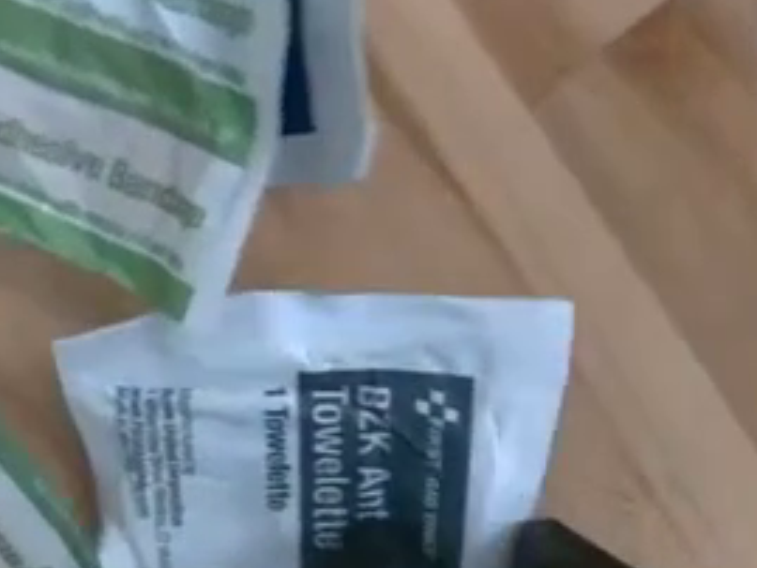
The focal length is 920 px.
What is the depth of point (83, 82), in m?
0.076
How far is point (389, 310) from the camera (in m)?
0.081
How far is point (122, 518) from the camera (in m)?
0.081
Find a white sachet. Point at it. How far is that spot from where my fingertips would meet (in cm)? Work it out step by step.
Where the fingertips would meet: at (468, 553), depth: about 10.9 cm
White sachet: at (288, 423), depth: about 8.2 cm
Ahead = object depth - fingertip depth = 8.2 - 10.9 = -2.7 cm
Right of the fingertips: about -1.9 cm
Down from the fingertips: about -1.6 cm
Straight-line distance = sqrt(ahead^2 + right^2 + down^2) = sqrt((-2.7)^2 + (-1.9)^2 + (-1.6)^2) = 3.7 cm
